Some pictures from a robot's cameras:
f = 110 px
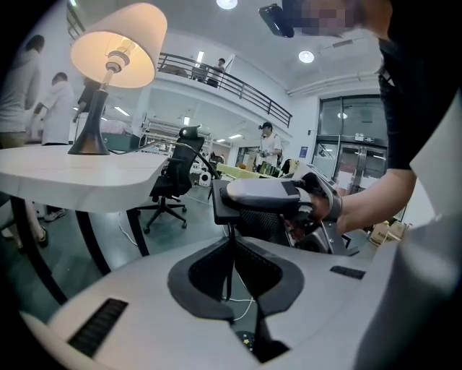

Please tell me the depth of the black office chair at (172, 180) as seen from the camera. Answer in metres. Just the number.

0.96

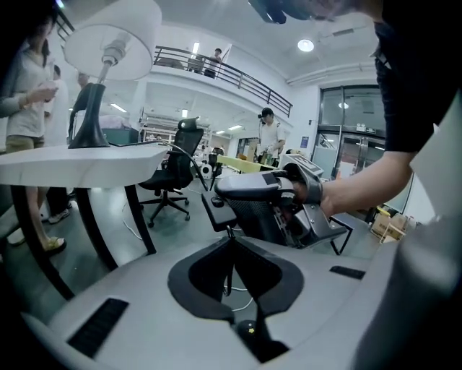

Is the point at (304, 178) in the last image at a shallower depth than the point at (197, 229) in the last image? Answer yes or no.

Yes.

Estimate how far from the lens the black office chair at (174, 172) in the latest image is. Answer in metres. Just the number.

0.94

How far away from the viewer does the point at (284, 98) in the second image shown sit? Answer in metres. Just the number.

3.56

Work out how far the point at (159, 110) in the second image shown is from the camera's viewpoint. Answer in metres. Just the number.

3.56

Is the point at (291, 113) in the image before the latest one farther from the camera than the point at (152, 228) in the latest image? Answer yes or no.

Yes.

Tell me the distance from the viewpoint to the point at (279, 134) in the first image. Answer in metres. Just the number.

3.92

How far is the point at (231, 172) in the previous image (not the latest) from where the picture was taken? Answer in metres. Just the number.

1.50

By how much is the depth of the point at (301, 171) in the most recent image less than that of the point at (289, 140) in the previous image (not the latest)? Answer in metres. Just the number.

4.08

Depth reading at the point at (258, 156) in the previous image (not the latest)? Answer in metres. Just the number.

1.42

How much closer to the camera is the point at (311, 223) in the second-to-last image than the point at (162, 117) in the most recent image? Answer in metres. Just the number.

2.39

